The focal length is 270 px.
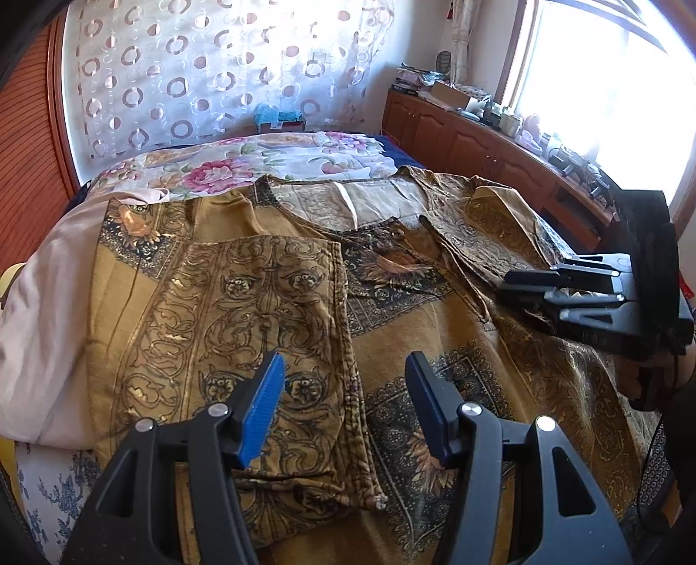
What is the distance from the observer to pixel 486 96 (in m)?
1.247

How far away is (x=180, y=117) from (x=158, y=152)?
2.152 ft

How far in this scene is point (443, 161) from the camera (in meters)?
1.481

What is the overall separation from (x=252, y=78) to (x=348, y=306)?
1.862m

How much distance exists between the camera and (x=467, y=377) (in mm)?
145

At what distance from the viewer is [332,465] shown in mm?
103

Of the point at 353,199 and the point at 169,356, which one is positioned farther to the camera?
the point at 353,199

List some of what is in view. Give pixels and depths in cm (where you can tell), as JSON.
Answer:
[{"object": "floral bedspread", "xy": [244, 161], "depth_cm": 88.9}, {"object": "pinkish cloth", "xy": [48, 278]}, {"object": "golden-brown patterned garment", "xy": [391, 330], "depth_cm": 16.1}]

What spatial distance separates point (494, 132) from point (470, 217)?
133.8cm

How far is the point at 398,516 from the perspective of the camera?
0.088 metres

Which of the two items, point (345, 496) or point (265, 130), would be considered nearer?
point (345, 496)

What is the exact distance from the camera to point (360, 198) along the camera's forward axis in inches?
10.52

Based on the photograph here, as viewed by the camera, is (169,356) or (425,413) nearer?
(425,413)

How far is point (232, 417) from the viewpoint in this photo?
6.9 cm

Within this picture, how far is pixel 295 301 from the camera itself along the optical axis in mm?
164

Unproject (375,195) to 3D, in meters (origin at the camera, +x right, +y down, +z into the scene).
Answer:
(0.032, -0.101, 0.276)

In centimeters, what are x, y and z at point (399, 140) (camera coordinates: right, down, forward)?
(41.2, -114.2, 180.1)

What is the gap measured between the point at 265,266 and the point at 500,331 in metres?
0.178
